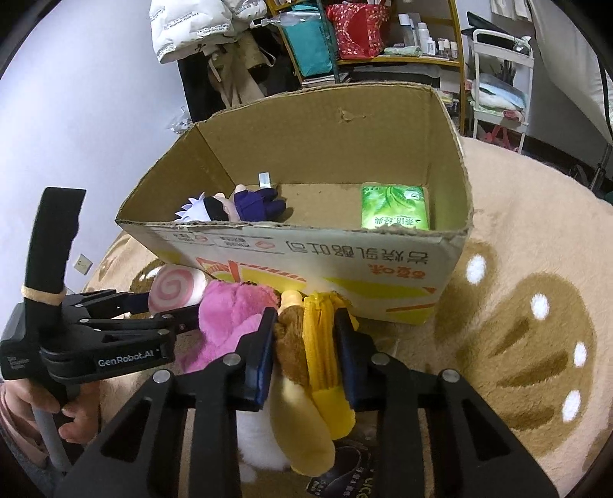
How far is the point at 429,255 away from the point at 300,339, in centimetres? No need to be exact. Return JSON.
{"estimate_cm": 6}
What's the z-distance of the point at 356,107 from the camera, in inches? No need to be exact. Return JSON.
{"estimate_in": 6}
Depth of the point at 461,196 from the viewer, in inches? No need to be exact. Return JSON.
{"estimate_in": 3}
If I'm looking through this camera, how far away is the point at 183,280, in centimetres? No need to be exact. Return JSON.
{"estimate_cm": 17}
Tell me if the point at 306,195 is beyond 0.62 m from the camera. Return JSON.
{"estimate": false}
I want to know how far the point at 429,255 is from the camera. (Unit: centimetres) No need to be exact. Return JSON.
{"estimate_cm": 8}
